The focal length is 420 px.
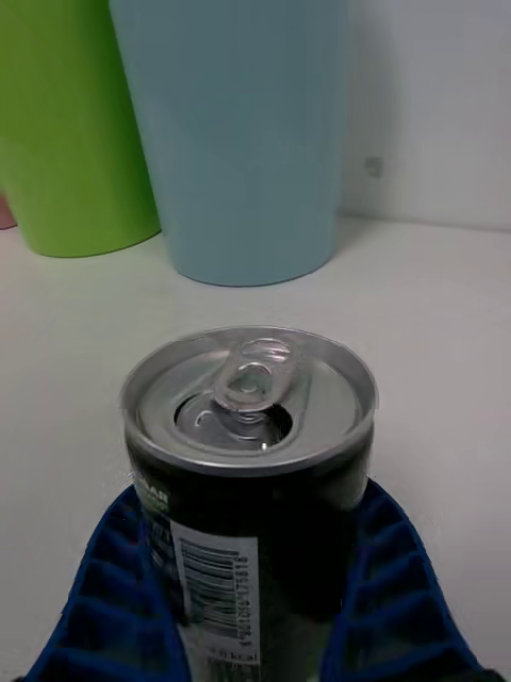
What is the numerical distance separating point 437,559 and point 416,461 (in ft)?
0.145

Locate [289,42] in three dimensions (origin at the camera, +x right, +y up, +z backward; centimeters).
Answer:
(2.1, 16.8, -23.0)

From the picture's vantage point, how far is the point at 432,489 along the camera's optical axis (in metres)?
0.179

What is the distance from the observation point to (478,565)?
0.153m

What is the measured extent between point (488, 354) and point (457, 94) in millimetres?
223

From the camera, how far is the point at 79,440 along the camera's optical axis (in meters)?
0.214

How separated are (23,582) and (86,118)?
0.312 m

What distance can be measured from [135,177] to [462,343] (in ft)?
0.963

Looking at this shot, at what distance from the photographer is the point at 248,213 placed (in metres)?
0.288

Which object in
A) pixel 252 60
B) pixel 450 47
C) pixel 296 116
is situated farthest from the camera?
pixel 450 47

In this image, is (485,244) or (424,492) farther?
(485,244)

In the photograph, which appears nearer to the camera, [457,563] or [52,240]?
[457,563]

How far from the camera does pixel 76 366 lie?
10.29 inches

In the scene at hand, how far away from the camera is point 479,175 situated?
0.354m

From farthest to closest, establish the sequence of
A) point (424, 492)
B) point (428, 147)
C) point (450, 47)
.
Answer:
point (428, 147), point (450, 47), point (424, 492)

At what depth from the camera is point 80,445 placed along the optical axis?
21.1 centimetres

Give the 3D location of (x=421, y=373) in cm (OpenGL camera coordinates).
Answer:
(9.6, -1.6, -23.5)

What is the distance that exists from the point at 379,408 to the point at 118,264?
25.7 cm

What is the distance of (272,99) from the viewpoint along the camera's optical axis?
0.245 m

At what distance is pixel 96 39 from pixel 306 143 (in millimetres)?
173

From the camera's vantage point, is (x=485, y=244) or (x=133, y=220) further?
(x=133, y=220)

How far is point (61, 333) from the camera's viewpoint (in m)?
0.291

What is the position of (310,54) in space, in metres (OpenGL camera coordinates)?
(0.034, 0.168, -0.240)
